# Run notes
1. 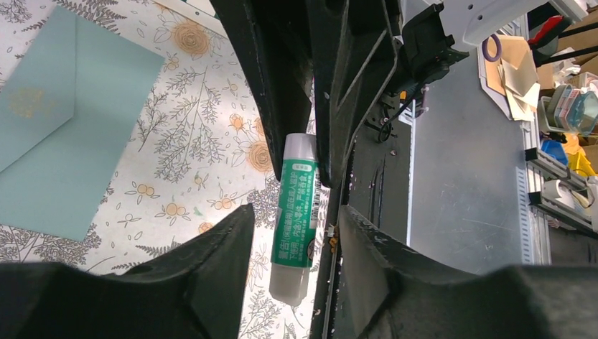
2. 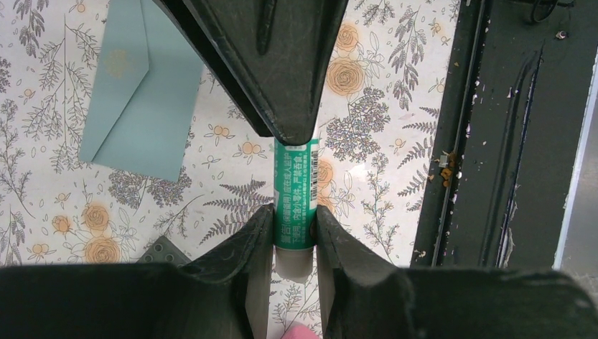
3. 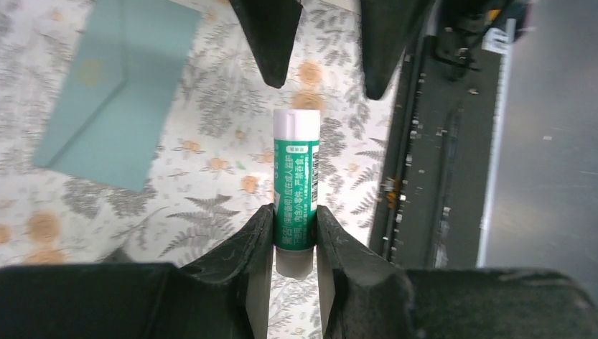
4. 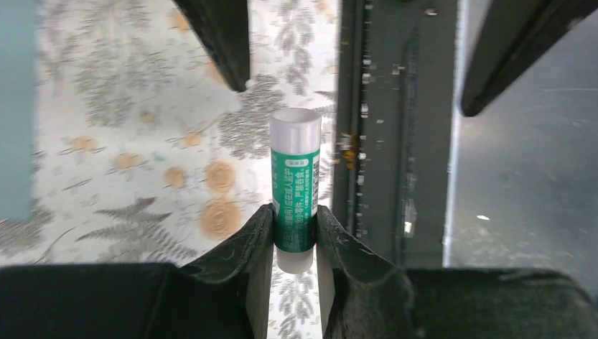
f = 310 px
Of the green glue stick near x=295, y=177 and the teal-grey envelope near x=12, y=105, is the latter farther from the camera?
Yes
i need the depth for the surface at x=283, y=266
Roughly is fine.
About 137 mm
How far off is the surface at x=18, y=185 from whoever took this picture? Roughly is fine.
About 245 mm
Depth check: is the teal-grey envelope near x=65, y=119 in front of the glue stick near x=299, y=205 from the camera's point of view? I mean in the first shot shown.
No
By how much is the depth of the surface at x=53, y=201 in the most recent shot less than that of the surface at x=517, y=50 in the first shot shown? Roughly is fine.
521 mm
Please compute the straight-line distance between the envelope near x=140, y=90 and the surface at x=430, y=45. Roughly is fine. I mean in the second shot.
About 315 mm
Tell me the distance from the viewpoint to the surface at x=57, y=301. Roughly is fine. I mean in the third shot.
About 31 mm
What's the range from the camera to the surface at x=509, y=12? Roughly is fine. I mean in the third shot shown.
About 446 mm
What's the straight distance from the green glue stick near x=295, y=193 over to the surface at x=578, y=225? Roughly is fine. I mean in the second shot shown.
About 370 mm
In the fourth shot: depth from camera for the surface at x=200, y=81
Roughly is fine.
About 282 mm
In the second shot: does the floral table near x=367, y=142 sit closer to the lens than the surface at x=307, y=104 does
No
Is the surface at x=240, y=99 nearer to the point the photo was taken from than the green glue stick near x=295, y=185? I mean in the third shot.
No
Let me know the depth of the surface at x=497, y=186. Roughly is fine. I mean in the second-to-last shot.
About 415 mm
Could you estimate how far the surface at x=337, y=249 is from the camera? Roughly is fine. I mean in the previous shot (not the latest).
About 90 mm
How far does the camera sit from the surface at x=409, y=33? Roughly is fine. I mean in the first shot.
About 436 mm
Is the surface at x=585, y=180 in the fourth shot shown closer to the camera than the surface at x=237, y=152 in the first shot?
No
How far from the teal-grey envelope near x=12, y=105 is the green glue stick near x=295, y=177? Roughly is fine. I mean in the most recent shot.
About 259 mm
